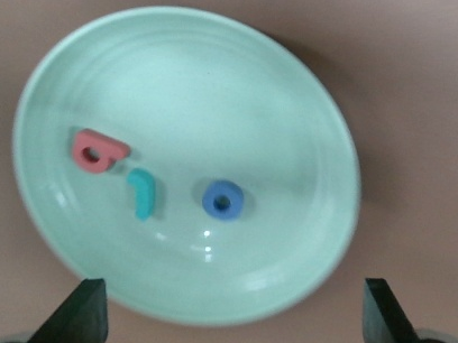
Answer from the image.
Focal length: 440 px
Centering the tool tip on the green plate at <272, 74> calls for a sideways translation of 15 millimetres to the right.
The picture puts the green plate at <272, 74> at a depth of 237 millimetres.
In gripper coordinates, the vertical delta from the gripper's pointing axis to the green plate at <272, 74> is 82 millimetres up.
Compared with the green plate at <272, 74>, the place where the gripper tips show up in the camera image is lower.
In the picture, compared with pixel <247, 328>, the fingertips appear higher.
